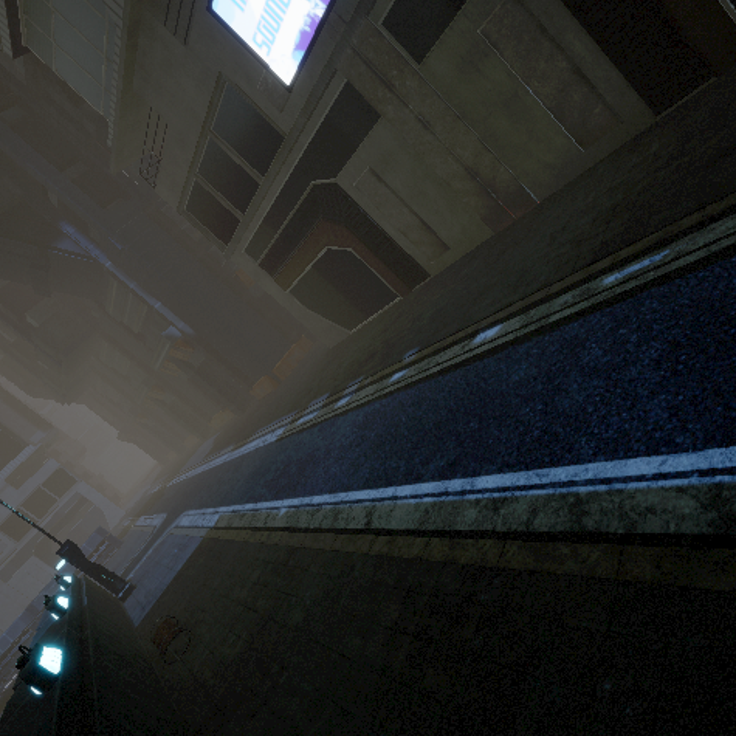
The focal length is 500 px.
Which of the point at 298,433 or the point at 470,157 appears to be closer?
the point at 470,157

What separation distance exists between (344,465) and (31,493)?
57634 millimetres

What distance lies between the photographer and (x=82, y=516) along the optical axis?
183ft

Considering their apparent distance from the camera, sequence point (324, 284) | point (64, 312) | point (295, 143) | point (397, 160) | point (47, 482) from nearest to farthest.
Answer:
1. point (397, 160)
2. point (295, 143)
3. point (324, 284)
4. point (64, 312)
5. point (47, 482)

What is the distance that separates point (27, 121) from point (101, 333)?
1642 cm

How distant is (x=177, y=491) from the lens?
31.3m

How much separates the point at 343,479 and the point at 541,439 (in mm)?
4926

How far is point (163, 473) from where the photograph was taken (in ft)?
187

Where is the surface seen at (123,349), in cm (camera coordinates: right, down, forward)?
(-1906, -152, 3871)

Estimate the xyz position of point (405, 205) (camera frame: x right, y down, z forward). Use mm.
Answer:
(1107, -4874, 14563)

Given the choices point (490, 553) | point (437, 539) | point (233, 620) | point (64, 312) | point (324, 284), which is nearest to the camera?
point (490, 553)

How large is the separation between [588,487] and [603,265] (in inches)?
159

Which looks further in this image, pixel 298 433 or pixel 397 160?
pixel 298 433

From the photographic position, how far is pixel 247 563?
1065cm

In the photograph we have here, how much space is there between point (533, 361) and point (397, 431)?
3113 millimetres

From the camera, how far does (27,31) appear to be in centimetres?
1860

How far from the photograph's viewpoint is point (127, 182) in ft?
88.5

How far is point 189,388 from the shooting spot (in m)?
38.7

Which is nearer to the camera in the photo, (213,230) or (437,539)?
(437,539)

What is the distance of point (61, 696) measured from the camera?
5772 mm

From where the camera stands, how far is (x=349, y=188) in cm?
1525

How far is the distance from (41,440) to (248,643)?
2435 inches

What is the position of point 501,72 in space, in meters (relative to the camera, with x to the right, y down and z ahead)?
(2.92, -6.51, 10.55)
